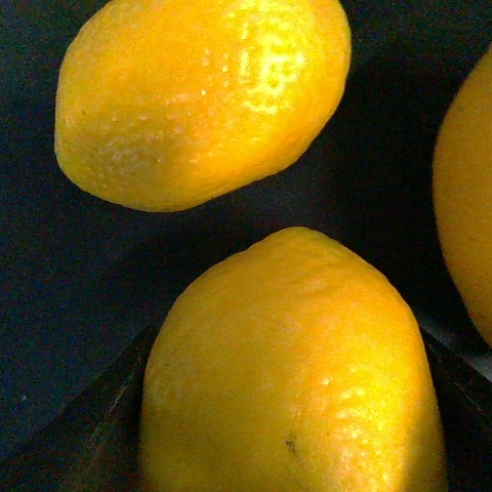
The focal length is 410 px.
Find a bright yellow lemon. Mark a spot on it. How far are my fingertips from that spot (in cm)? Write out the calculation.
Where the fingertips would meet: pixel (283, 342), depth ≈ 10.0 cm
Bright yellow lemon: pixel (287, 370), depth ≈ 6.5 cm
Forward = object depth − fingertip depth = 6.5 − 10.0 = -3.5 cm
Right of the fingertips ≈ -0.2 cm
Down from the fingertips ≈ -0.4 cm
Straight-line distance = √(forward² + right² + down²) = √((-3.5)² + (-0.2)² + (-0.4)²) = 3.5 cm
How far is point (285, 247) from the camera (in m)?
0.08
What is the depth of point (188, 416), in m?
0.07
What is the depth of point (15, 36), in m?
0.15
